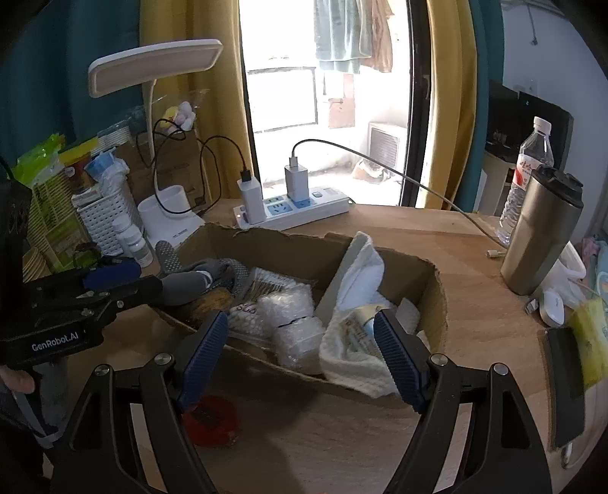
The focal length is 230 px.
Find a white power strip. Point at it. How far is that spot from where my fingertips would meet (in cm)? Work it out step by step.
Where the fingertips would meet: pixel (302, 313), depth ≈ 12.9 cm
White power strip: pixel (326, 201), depth ≈ 37.6 cm
Ahead = object depth − fingertip depth = 37.6 − 12.9 = 24.7 cm
Right of the fingertips ≈ 4.1 cm
Down from the fingertips ≈ -11.3 cm
Straight-line distance = √(ahead² + right² + down²) = √(24.7² + 4.1² + (-11.3)²) = 27.5 cm
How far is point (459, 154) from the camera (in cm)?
71.5
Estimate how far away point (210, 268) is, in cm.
21.8
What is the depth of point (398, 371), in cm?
7.8
